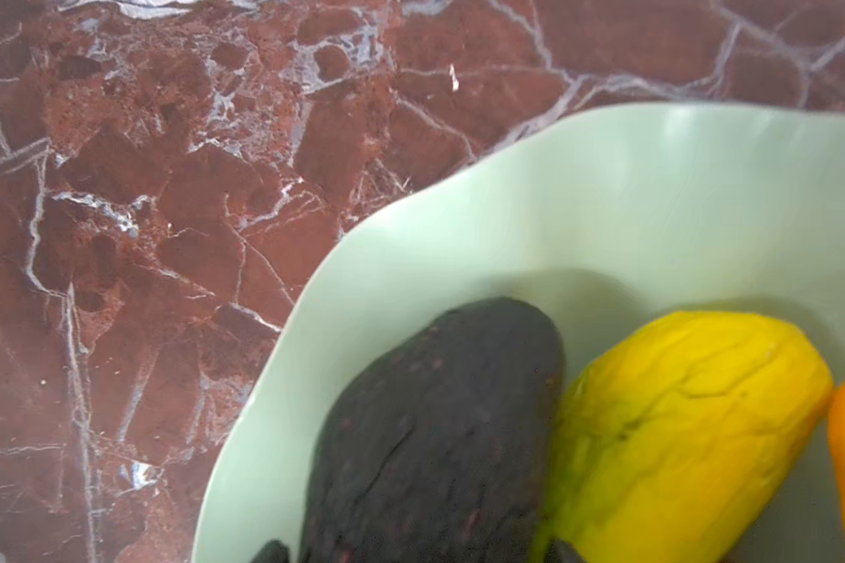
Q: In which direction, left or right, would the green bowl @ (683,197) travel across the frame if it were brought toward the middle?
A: Left
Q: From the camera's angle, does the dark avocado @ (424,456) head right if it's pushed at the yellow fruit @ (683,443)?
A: Yes
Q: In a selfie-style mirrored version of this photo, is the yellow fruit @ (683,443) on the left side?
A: Yes
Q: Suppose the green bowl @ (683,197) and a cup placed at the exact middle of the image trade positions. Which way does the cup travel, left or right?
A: Right
